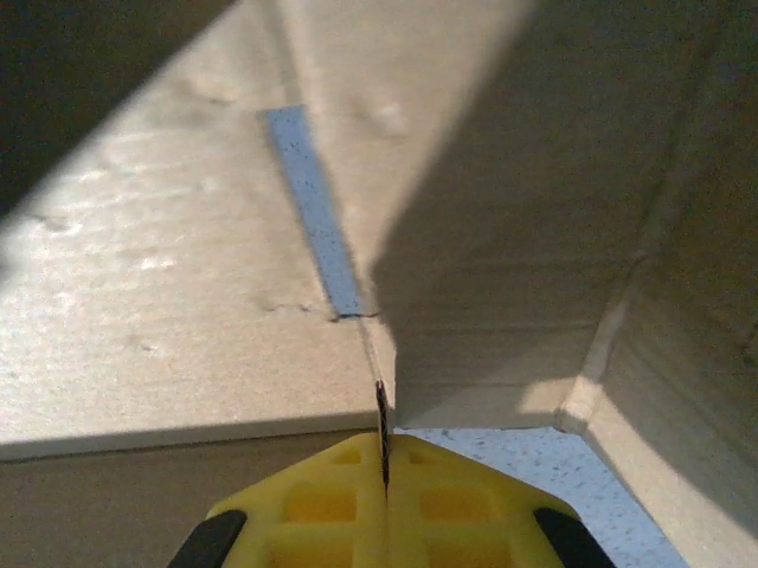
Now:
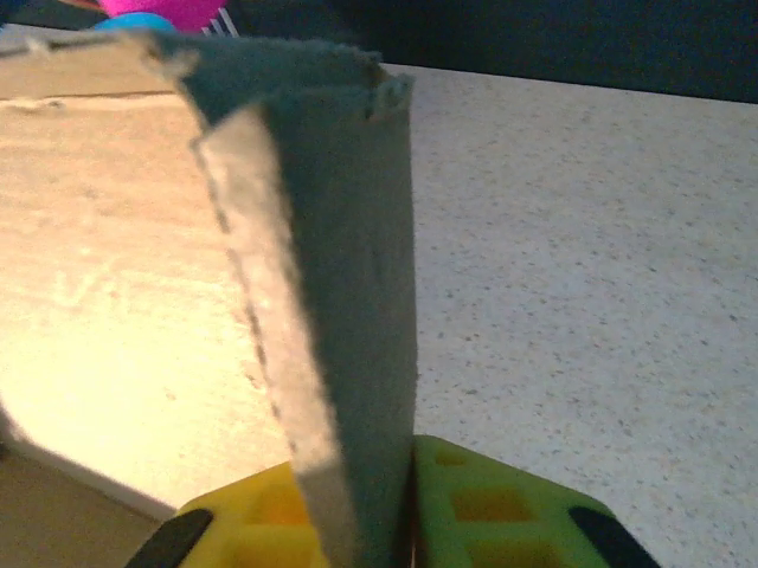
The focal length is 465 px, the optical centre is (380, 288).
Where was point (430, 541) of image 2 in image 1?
on the gripper
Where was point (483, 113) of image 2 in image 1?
out of view
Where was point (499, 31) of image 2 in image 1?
out of view
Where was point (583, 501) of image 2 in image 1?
on the gripper
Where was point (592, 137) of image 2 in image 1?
out of view
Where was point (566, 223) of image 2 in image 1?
out of view
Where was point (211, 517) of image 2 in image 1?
on the gripper
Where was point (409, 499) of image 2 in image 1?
on the gripper
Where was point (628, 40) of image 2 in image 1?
out of view
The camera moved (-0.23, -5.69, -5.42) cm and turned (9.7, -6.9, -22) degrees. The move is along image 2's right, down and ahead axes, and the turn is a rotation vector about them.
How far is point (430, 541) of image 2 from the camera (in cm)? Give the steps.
Same point in image 1: it moves with the camera, so can't triangulate
Depth ≈ 5.8 cm
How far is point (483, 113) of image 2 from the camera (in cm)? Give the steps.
Same point in image 1: out of view, so can't triangulate
Depth ≈ 40.9 cm
